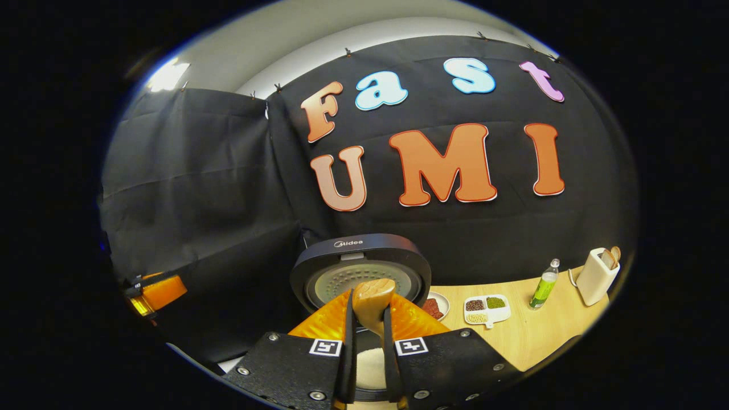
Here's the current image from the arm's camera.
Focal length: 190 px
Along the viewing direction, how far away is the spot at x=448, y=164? 22.7 in.
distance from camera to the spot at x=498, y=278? 22.0 in.
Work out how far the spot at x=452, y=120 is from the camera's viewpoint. 20.9 in.
